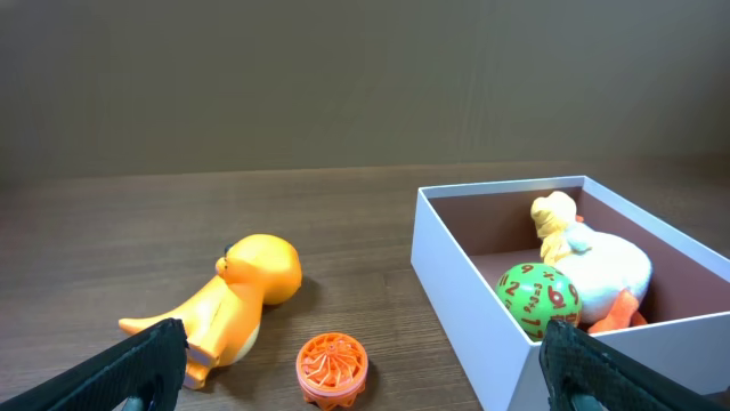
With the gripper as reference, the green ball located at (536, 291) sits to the right.
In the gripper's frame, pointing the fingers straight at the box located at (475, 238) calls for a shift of 0.12m to the right and 0.14m down.
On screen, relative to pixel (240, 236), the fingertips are lower.
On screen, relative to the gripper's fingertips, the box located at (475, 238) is higher.
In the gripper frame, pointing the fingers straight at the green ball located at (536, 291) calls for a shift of 0.13m to the right and 0.11m down.
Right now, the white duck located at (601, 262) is 0.29m from the gripper tips.
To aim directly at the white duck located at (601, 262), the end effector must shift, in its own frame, down.
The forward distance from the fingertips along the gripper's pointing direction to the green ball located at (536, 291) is 0.15m.
